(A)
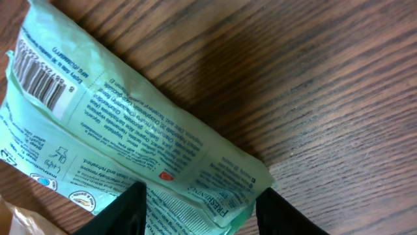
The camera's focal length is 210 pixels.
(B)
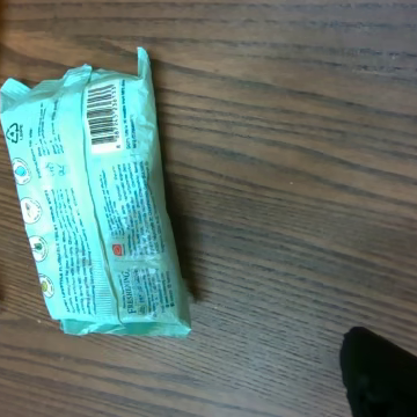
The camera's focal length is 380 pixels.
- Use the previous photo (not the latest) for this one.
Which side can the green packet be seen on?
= left
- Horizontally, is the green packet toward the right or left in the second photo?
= left
